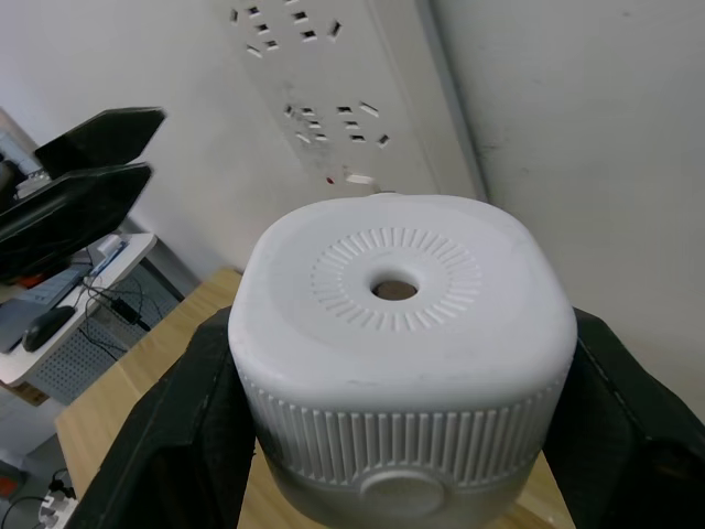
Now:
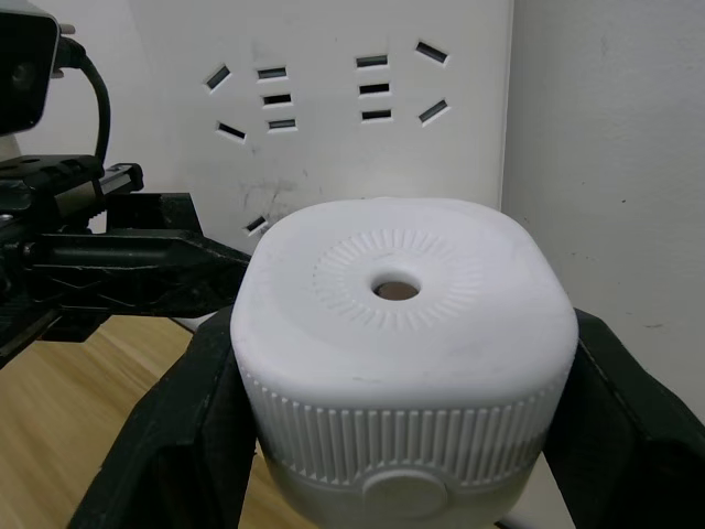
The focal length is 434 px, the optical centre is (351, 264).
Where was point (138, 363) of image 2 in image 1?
hidden
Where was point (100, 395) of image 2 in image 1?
hidden
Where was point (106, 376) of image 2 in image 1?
hidden
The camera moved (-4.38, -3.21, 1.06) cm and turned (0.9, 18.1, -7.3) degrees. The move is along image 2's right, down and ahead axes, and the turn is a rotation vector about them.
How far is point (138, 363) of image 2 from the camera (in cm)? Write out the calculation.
Same point in image 1: hidden, so can't triangulate
Depth ≈ 41.4 cm
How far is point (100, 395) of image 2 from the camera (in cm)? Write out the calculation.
Same point in image 1: hidden, so can't triangulate
Depth ≈ 38.6 cm
